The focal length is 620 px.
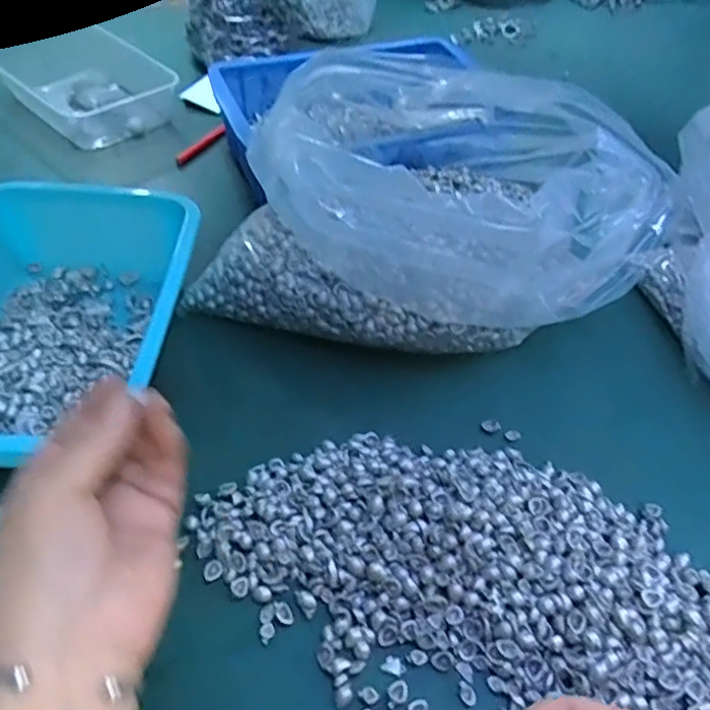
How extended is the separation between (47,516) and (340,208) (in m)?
0.264

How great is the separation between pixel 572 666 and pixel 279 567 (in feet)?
0.592

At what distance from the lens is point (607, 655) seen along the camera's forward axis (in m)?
0.356

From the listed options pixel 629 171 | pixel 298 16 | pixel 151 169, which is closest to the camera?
pixel 629 171

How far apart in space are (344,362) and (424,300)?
0.338 ft

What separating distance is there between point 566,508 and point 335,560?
0.515 feet

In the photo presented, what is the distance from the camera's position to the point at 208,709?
13.36 inches

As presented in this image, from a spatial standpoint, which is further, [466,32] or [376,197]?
[466,32]

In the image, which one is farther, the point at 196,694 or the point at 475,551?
the point at 475,551

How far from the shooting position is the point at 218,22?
0.781m

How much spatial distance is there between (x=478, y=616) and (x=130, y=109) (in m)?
0.674

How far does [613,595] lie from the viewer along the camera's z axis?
1.213 ft

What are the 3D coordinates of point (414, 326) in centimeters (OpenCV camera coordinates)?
(4.5, -2.2, 47.1)

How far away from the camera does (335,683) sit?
349mm

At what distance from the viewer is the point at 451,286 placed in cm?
47.2

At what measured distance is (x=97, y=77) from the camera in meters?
0.791

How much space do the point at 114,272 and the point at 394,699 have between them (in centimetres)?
41.7

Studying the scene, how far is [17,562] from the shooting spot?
220 millimetres

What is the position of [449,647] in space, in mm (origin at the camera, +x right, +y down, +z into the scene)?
(55, 171, 364)

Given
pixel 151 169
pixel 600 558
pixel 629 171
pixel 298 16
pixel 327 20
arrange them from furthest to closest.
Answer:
1. pixel 327 20
2. pixel 298 16
3. pixel 151 169
4. pixel 629 171
5. pixel 600 558

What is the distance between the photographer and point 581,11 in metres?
1.039

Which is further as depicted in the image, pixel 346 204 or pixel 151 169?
pixel 151 169

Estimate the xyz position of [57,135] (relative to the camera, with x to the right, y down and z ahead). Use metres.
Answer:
(-0.339, -0.250, 0.709)
